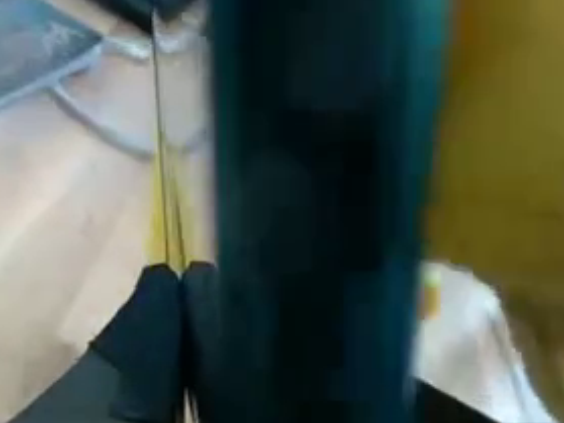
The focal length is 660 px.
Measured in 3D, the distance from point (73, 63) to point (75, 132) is 0.070 m.
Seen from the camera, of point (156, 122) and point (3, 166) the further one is point (156, 122).
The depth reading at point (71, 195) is 0.351 m.
